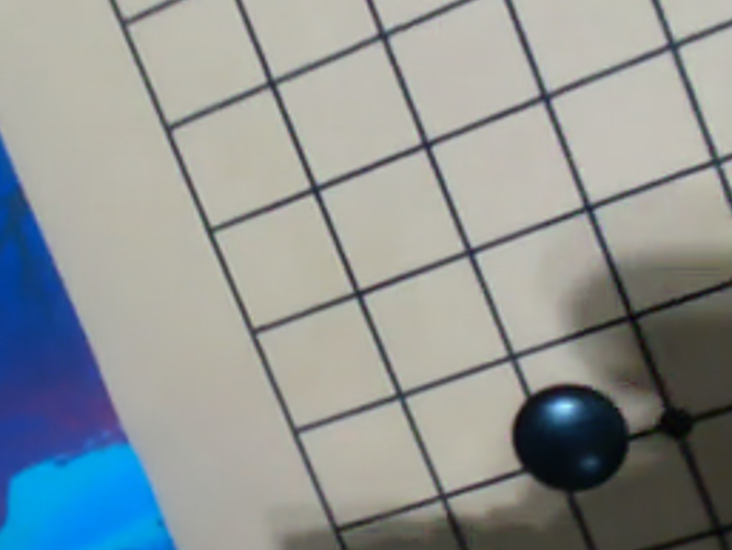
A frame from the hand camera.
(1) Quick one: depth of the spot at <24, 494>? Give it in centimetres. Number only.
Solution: 27.8
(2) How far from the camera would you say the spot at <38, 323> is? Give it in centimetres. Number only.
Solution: 27.0
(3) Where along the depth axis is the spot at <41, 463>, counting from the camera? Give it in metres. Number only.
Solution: 0.276
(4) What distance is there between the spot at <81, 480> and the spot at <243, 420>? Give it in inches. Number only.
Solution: 1.6
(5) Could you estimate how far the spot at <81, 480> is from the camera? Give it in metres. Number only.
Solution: 0.276
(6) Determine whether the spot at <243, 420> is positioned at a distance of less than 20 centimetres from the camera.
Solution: Nope
